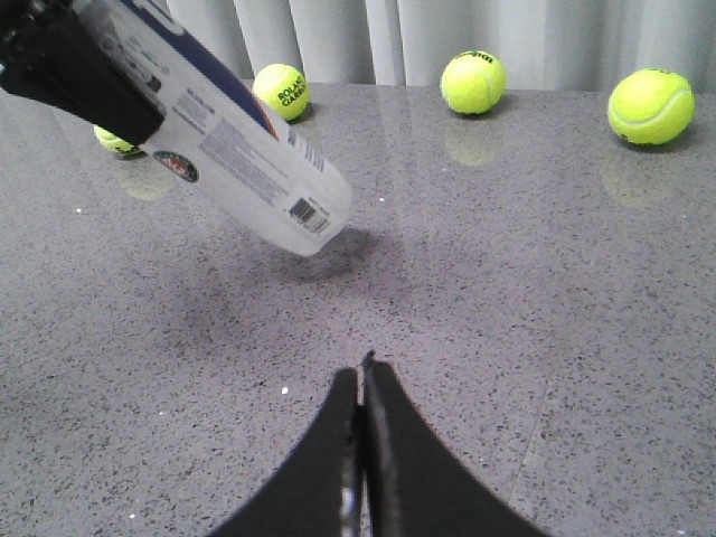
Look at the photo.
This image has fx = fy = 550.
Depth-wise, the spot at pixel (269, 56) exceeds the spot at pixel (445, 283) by 16 inches.
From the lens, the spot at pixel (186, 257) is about 19 inches away.
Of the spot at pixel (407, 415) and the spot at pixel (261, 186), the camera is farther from the spot at pixel (261, 186).
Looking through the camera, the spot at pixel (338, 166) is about 23 inches away.
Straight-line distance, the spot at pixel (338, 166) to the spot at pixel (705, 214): 13 inches.
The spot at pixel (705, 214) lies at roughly 16 inches from the camera.
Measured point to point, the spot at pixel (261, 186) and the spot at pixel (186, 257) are 6 inches apart.
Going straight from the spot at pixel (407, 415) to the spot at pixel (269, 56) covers 31 inches.
